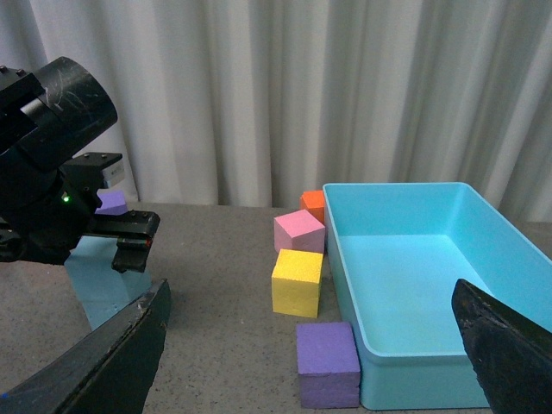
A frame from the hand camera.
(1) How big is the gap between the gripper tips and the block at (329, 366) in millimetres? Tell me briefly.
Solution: Close to 259 mm.
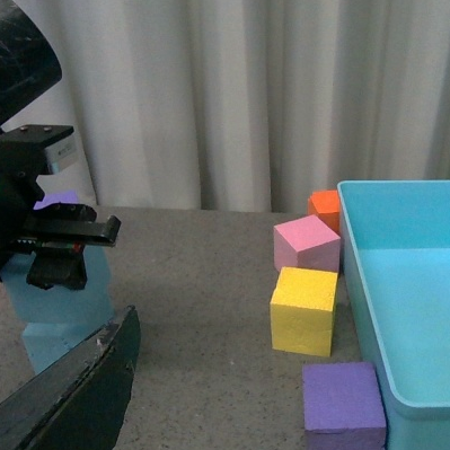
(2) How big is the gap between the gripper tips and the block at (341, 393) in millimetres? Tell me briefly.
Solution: Close to 270 mm.
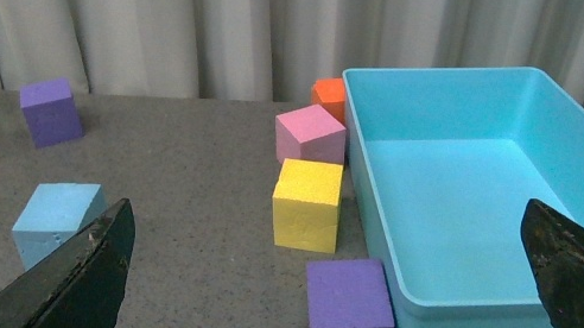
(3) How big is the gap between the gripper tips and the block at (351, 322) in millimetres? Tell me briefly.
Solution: Close to 261 mm.
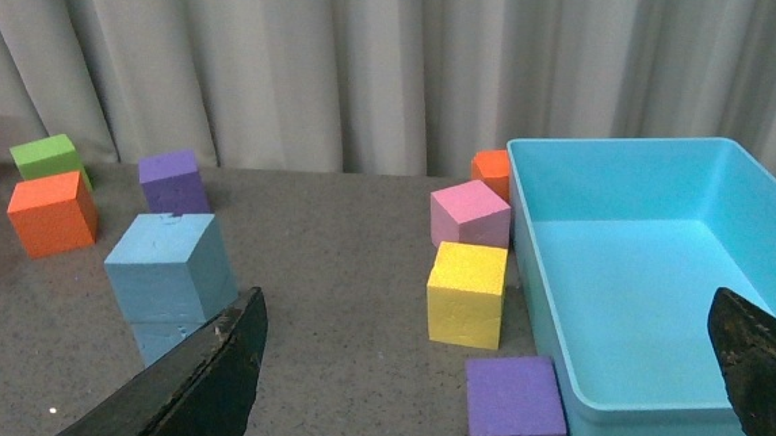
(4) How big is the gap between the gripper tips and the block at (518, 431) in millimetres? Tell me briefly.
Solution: Close to 260 mm.
